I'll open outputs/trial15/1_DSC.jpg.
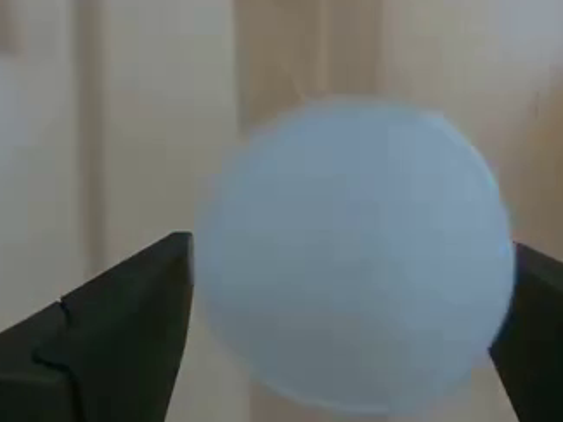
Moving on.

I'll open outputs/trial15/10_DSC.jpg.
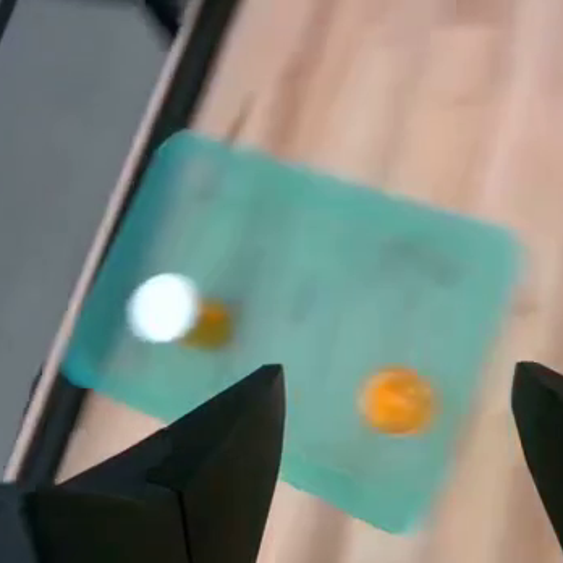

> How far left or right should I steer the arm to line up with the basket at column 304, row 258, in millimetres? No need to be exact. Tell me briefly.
Roughly 51 millimetres to the left.
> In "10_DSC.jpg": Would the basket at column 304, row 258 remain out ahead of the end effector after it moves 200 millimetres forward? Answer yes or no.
yes
